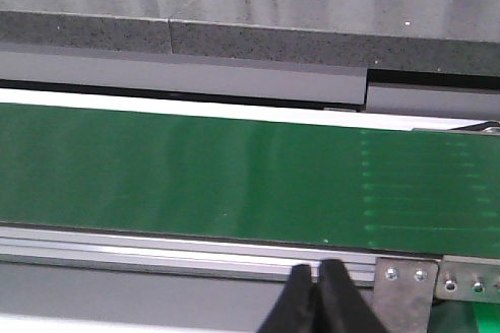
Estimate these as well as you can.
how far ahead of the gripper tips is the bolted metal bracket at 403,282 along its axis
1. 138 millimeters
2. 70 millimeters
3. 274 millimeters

1. 138 millimeters

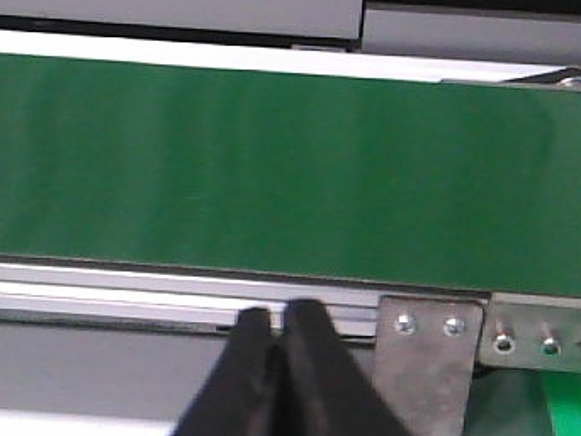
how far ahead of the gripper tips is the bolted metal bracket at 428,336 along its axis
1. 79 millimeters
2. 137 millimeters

2. 137 millimeters

